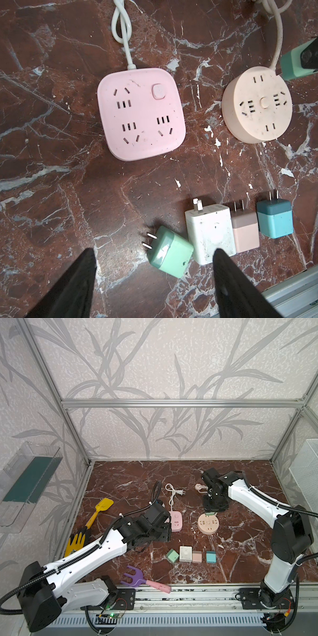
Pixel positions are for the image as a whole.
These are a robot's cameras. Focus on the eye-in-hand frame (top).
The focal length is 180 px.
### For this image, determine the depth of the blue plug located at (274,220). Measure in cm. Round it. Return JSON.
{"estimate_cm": 25}

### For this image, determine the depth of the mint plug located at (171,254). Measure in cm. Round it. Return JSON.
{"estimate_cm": 21}

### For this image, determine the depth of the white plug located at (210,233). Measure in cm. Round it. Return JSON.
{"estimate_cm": 22}

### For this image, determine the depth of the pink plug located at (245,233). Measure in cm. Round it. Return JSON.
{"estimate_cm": 24}

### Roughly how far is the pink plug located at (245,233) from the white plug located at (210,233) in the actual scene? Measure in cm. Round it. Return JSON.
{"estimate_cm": 6}

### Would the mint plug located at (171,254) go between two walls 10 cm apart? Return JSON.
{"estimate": true}

